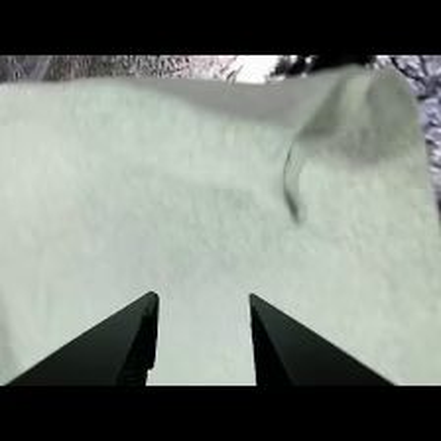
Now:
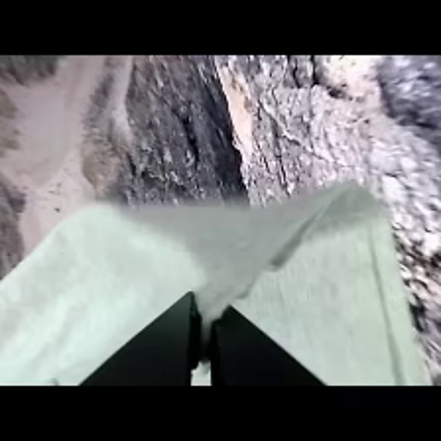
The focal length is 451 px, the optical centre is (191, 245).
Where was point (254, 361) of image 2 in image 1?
on the gripper
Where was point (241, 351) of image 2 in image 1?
on the gripper
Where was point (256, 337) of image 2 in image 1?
on the gripper
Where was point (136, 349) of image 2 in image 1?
on the gripper
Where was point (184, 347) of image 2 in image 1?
on the gripper
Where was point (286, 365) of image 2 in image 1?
on the gripper
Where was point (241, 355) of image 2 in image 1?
on the gripper
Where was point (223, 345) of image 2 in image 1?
on the gripper
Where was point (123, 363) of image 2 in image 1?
on the gripper
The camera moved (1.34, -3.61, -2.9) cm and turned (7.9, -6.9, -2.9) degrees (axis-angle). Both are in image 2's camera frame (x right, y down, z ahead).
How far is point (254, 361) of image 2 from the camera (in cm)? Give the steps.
In image 1: it moves with the camera, so can't triangulate
Depth ≈ 13.0 cm
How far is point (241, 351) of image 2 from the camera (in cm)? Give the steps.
In image 1: it moves with the camera, so can't triangulate
Depth ≈ 13.9 cm
